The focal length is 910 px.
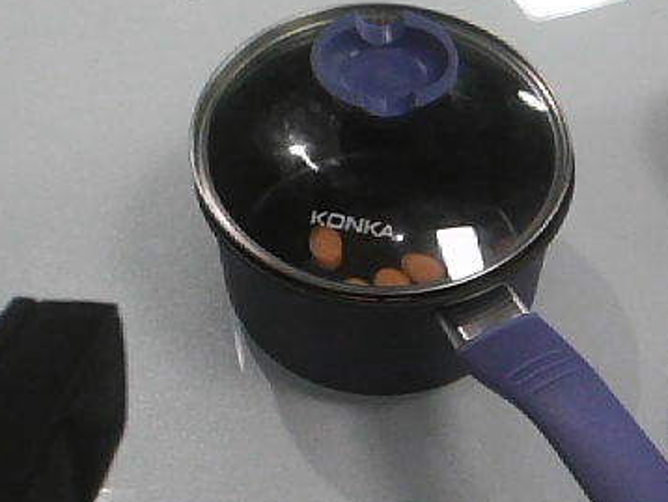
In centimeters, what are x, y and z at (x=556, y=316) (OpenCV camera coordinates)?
(11.0, 3.2, 45.2)

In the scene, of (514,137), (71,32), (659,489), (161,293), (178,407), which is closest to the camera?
(659,489)

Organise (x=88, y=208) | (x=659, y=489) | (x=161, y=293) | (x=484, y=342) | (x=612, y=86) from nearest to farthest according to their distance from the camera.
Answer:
(x=659, y=489) < (x=484, y=342) < (x=161, y=293) < (x=88, y=208) < (x=612, y=86)

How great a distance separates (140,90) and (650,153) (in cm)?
30.6

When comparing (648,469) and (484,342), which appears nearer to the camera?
(648,469)

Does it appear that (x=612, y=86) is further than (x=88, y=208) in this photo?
Yes

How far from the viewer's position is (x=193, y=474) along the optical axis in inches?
16.33

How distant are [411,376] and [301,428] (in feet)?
0.18

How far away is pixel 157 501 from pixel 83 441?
0.33m

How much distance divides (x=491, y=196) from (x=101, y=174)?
24.2 centimetres

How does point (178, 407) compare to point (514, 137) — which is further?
point (178, 407)

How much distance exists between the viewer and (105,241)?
1.608 ft

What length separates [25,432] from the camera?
85 millimetres

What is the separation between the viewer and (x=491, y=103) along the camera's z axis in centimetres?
40.8

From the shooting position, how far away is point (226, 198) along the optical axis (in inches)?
15.14

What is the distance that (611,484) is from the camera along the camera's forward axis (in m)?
0.30

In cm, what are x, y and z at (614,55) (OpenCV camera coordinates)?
(18.0, -12.5, 56.8)

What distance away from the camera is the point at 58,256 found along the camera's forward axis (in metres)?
0.49

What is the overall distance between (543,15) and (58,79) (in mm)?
314

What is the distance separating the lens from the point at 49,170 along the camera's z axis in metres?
0.52

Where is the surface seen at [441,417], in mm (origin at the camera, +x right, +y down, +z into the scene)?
(49, 75, 422)

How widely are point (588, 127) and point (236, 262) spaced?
0.822 feet

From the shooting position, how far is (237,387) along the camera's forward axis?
43.8 centimetres
